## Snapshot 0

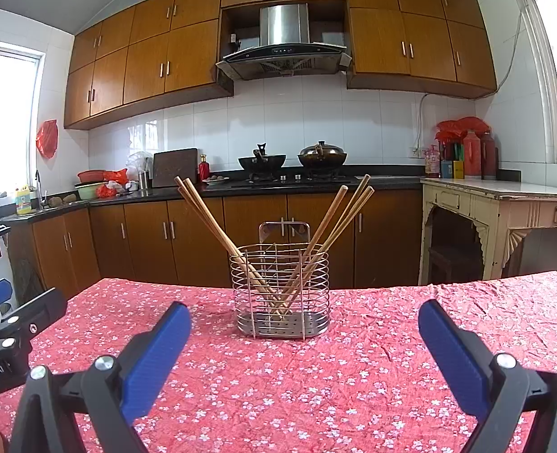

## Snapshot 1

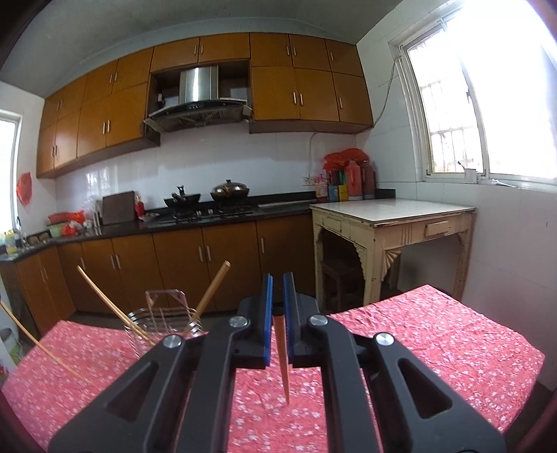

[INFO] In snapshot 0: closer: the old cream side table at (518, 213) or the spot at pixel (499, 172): old cream side table at (518, 213)
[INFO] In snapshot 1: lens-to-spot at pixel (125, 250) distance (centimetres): 127
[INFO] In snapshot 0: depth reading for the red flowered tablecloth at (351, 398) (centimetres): 25
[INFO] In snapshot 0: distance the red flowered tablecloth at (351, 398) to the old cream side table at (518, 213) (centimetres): 80
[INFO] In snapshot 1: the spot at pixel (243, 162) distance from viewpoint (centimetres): 187
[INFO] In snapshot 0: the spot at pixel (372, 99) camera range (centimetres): 183
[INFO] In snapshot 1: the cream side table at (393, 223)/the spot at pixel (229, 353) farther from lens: cream side table at (393, 223)
